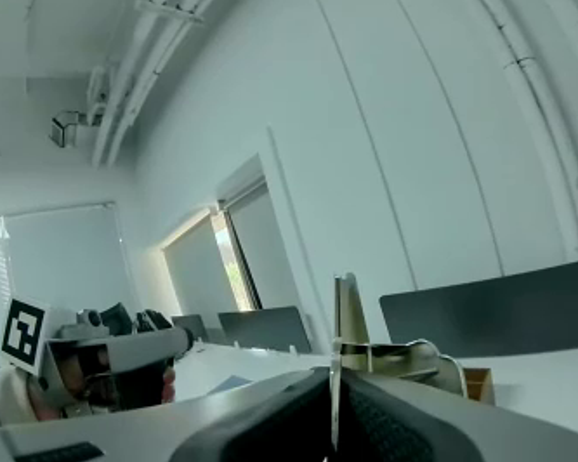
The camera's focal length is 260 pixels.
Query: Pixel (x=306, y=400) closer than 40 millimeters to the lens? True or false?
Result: False
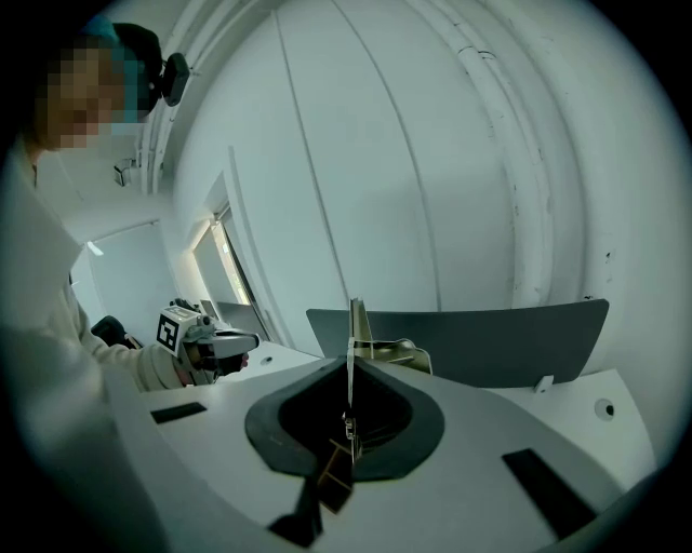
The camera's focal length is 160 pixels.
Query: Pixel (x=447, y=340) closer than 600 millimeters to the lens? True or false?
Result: True
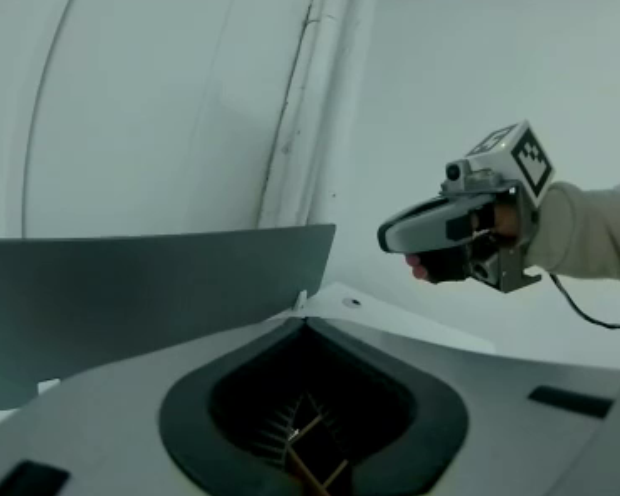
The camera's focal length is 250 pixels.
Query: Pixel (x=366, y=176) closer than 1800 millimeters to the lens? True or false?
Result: True
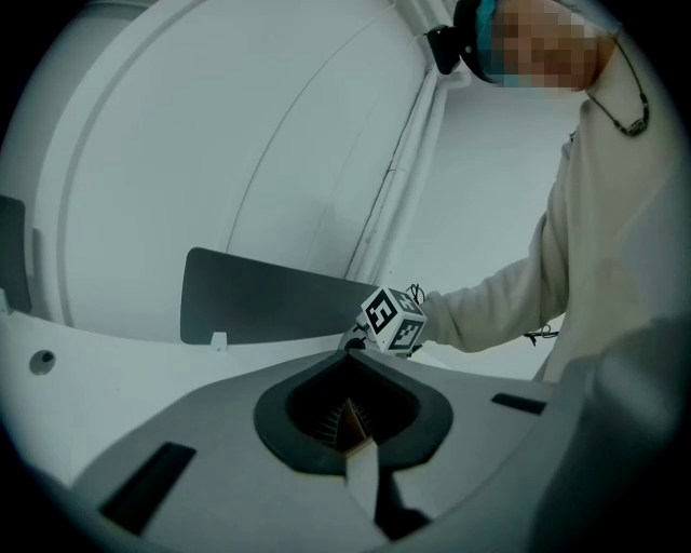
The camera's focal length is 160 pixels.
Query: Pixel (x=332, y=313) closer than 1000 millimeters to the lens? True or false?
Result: True
